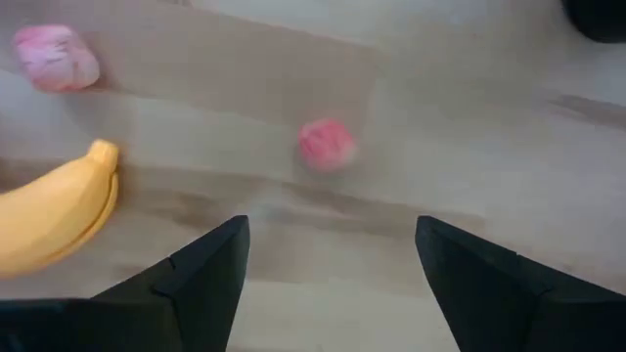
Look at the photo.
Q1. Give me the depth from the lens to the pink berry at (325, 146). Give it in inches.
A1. Maybe 5.6 in.

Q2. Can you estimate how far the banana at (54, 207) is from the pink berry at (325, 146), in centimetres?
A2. Looks like 11.7 cm.

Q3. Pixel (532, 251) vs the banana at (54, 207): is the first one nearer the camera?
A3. no

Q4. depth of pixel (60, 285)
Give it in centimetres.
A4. Around 16.7 cm.

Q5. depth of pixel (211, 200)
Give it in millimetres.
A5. 164 mm.

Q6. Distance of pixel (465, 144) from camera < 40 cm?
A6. yes

